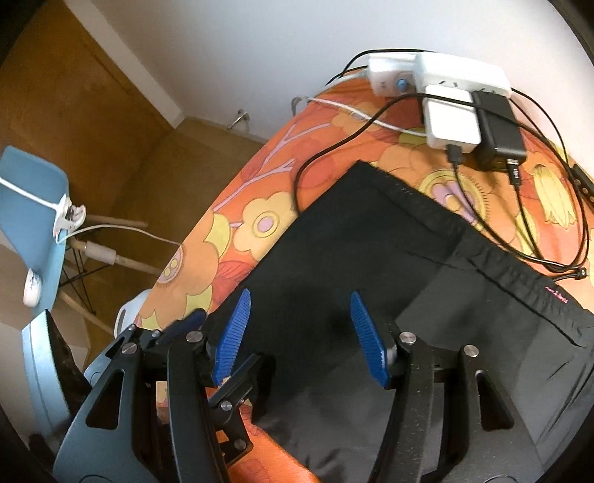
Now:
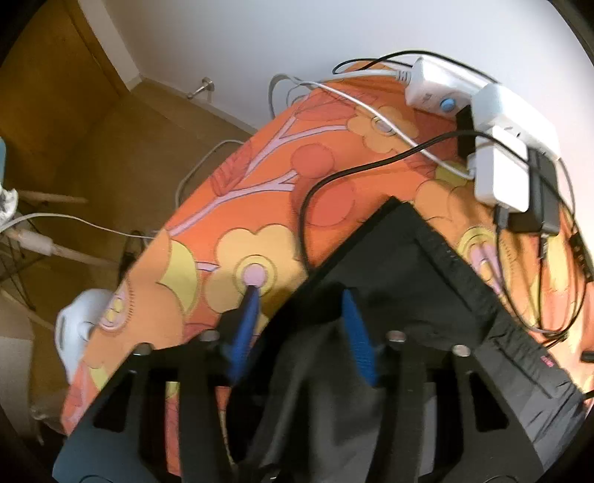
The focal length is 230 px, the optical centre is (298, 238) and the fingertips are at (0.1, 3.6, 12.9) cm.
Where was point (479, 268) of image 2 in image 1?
[445, 201]
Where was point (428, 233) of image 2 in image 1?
[383, 178]
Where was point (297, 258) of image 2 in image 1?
[292, 208]
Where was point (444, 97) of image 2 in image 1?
[396, 80]
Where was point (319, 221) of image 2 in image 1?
[307, 185]
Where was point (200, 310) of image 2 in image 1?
[229, 252]
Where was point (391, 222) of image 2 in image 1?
[352, 175]
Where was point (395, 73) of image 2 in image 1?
[357, 74]
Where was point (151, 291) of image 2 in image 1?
[198, 248]
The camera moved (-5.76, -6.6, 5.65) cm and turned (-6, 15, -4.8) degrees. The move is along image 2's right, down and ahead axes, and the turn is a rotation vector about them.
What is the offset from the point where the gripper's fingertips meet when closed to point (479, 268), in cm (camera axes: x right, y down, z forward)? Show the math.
Same point in image 1: (445, 201)
Lens distortion: too large to triangulate
Depth ≈ 13.8 cm
Right of the camera ≈ 14.2 cm
Down from the camera ≈ 2.4 cm
From the fingertips = (right, down, depth) - fingertips = (14.2, 2.4, 13.8) - (0.1, 3.6, 12.9) = (14.1, -1.2, 0.9) cm
Would closing now pinch that exact spot? no
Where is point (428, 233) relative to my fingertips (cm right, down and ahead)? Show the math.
Same point in image 1: (383, 178)
Lens distortion: too large to triangulate
Depth ≈ 14.3 cm
Right of the camera ≈ 9.1 cm
Down from the camera ≈ -0.4 cm
From the fingertips = (right, down, depth) - fingertips = (9.1, -0.4, 14.3) - (0.1, 3.6, 12.9) = (9.0, -4.0, 1.4) cm
Would closing now pinch that exact spot? no
